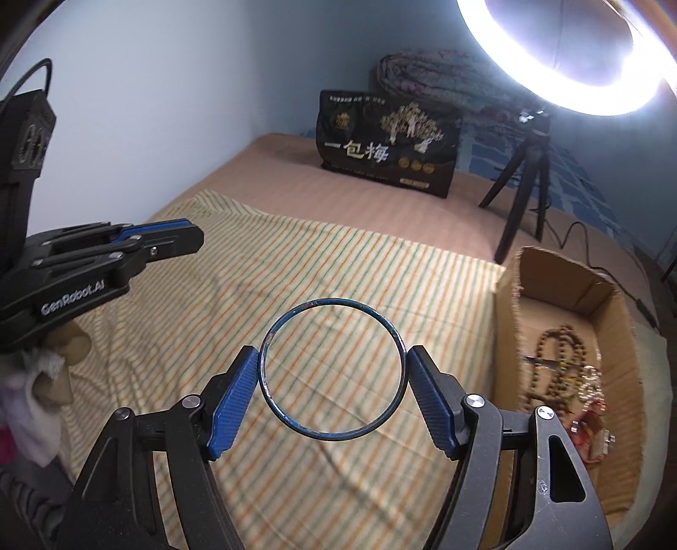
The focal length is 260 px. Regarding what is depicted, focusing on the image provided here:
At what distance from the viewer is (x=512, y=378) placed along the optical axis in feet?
0.453

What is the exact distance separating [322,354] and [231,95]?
0.542m

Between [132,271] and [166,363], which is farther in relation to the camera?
[166,363]

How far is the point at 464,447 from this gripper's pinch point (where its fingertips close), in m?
0.082

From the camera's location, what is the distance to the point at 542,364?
0.177 m

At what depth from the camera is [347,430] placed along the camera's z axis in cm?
16.9

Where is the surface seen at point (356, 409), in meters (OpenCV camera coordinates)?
(0.018, 0.097, 0.180)

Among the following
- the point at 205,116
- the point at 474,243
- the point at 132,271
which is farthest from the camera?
the point at 205,116

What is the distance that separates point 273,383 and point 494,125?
3.628 feet

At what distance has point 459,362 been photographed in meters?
0.198

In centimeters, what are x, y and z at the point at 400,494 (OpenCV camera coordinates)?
(4.8, 15.0, 13.3)

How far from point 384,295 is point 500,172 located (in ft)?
1.628

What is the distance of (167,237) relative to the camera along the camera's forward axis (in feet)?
0.398

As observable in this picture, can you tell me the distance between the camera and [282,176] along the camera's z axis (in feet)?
1.408

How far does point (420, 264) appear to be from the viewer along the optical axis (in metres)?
0.275

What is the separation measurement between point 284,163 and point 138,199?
0.956 feet

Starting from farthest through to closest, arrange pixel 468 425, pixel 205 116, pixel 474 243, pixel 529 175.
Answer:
1. pixel 205 116
2. pixel 474 243
3. pixel 529 175
4. pixel 468 425

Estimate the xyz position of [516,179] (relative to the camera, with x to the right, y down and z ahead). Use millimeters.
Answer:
(428, -238, 464)

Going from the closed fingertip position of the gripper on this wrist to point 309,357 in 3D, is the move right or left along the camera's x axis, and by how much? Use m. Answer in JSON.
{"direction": "left", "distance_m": 0.021}

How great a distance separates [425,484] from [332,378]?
11.4 centimetres

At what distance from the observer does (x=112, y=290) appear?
3.07 inches

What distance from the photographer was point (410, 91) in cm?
79.5

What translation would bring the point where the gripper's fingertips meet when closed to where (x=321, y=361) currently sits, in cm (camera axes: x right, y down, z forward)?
(-1.0, 3.0, 8.0)

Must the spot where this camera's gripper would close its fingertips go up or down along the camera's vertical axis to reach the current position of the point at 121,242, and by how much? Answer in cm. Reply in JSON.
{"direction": "up", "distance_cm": 5.5}

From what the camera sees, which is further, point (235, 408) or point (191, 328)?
point (191, 328)

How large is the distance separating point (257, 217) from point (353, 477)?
319 millimetres

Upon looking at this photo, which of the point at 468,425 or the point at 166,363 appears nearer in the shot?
the point at 468,425
